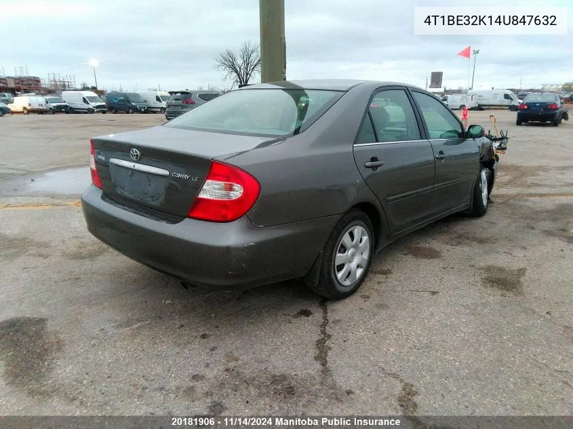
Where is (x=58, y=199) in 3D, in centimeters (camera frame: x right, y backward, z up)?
(-300, -598, 20)

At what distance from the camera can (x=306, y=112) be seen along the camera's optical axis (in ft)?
10.1

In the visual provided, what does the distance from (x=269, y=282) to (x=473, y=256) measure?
2.25 metres

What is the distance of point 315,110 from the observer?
307cm

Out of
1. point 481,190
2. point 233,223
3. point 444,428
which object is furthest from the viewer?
point 481,190

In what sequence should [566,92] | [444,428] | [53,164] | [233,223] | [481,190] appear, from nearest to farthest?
1. [444,428]
2. [233,223]
3. [481,190]
4. [53,164]
5. [566,92]

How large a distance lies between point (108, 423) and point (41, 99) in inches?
1728

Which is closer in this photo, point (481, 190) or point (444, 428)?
point (444, 428)

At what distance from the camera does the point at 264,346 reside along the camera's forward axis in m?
2.60

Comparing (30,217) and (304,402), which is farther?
(30,217)

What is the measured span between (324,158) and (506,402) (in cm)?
161

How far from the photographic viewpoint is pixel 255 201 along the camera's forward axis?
2.42 meters

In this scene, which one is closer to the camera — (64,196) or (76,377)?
(76,377)

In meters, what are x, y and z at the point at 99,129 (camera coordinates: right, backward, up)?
(-7.54, -18.28, 3.41)

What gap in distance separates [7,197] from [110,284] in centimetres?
373

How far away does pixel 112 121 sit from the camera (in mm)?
24500

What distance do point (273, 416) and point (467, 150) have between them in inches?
138

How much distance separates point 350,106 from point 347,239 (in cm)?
93

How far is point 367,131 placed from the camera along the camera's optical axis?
10.6ft

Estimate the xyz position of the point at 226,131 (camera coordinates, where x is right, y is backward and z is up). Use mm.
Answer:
(-407, -3094, 569)

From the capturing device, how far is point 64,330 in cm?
275

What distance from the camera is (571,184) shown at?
7.26m

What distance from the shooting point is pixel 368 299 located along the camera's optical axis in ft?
10.5
